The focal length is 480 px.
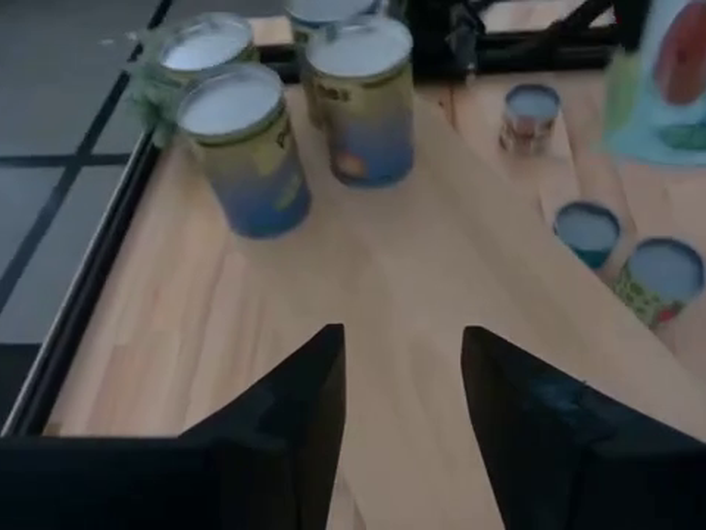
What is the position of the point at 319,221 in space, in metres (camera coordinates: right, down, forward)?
(-0.024, -0.032, 0.354)

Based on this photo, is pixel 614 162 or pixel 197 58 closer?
pixel 197 58

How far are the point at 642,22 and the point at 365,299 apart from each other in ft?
0.68

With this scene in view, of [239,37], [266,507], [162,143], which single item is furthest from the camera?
[162,143]

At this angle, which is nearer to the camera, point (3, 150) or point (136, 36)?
point (3, 150)

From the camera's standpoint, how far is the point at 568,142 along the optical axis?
22.59 inches

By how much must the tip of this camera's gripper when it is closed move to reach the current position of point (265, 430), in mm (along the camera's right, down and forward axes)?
(-25, 1, -48)

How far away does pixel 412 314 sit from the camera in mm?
301

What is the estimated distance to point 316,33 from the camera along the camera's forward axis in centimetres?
31.3

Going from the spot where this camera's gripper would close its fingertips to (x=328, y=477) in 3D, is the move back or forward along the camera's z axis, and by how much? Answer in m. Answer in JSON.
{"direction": "back", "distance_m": 0.026}

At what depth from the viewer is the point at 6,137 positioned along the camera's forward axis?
2.31 metres

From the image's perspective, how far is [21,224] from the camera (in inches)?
76.31

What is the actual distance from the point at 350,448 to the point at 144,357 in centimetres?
30.1

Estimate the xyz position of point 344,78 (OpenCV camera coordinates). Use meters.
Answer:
(-0.005, -0.112, 0.288)

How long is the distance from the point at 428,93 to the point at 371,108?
39.0cm

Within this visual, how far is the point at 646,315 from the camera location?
411 millimetres

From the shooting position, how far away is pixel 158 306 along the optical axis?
1.679 ft

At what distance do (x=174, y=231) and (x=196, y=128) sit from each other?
1.056 ft

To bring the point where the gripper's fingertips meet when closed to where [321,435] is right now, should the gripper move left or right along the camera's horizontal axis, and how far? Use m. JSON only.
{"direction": "left", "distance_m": 0.019}

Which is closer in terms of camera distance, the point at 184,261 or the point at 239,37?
the point at 239,37

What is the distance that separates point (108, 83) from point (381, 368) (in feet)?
8.94

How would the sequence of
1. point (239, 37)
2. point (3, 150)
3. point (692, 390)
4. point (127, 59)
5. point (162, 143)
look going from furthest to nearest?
1. point (127, 59)
2. point (3, 150)
3. point (162, 143)
4. point (239, 37)
5. point (692, 390)

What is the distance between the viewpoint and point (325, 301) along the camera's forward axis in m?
0.31

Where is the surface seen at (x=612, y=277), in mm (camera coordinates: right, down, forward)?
(257, 12, 461)

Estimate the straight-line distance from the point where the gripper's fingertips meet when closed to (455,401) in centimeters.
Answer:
17.3

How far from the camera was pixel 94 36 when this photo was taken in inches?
109.60

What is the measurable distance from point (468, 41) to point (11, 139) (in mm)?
2430
